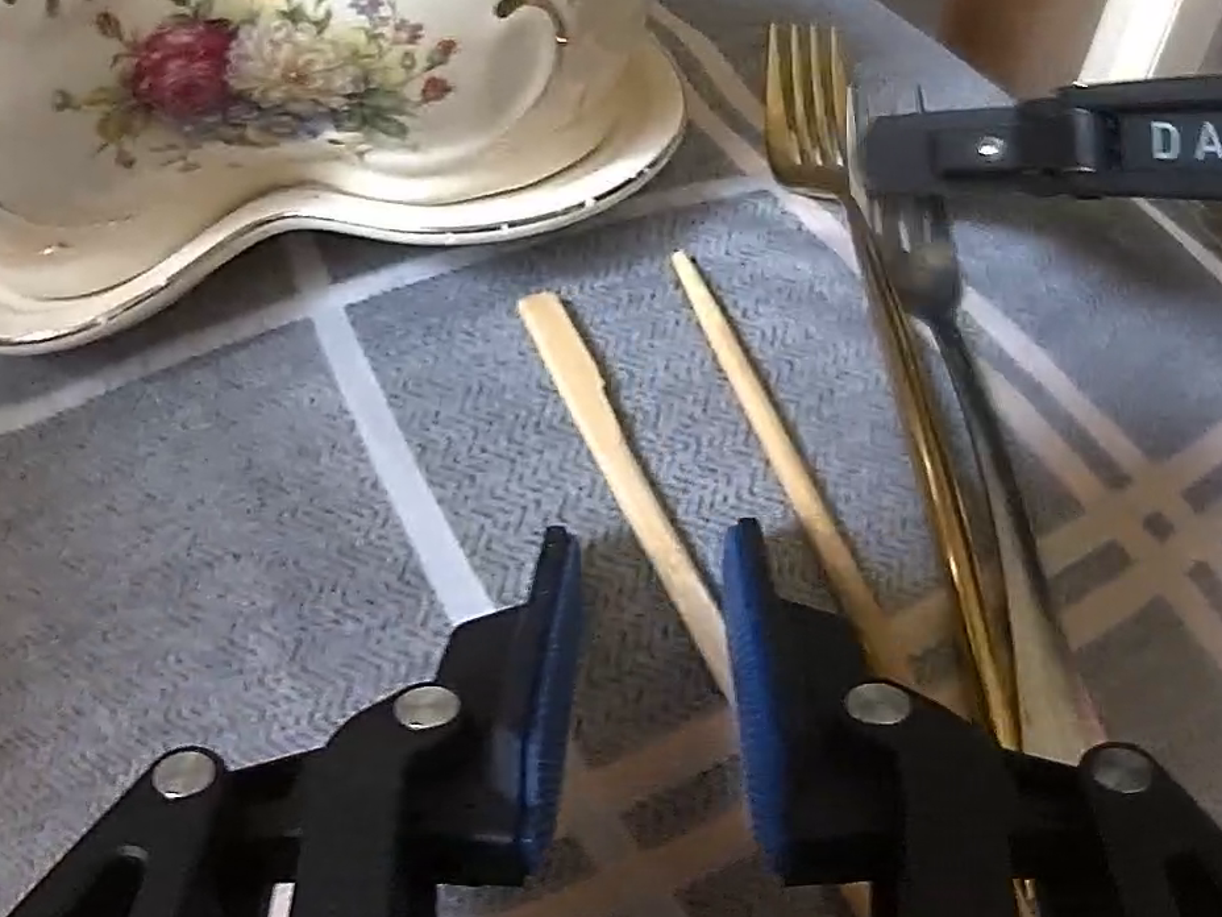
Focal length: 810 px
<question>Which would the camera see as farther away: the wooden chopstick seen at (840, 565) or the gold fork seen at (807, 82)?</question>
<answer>gold fork</answer>
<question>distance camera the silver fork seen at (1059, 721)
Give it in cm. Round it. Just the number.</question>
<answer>12</answer>
